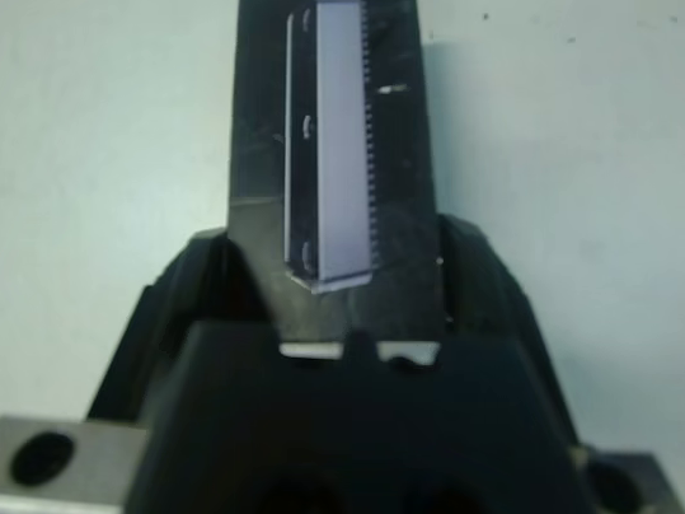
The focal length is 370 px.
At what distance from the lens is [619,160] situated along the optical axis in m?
0.15

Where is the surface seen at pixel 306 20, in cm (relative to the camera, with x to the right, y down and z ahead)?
(-1.1, -7.6, 12.1)

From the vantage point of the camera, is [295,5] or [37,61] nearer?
[295,5]

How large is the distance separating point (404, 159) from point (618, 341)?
112 millimetres

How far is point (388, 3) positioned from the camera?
0.12 m

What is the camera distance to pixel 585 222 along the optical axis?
0.15 meters

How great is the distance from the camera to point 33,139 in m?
0.18

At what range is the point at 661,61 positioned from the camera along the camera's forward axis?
153 millimetres

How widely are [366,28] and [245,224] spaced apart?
0.07m

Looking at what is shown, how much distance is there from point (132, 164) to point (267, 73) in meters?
0.09

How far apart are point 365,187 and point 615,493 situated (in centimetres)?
8.0

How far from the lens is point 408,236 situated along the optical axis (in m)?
0.10

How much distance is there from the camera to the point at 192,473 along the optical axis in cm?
4.0

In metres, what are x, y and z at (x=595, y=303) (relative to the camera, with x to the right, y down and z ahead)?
(0.097, 0.018, 0.147)

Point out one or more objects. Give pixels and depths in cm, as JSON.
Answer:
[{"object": "lid", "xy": [333, 132], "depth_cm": 11.0}]

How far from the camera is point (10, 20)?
0.19 m
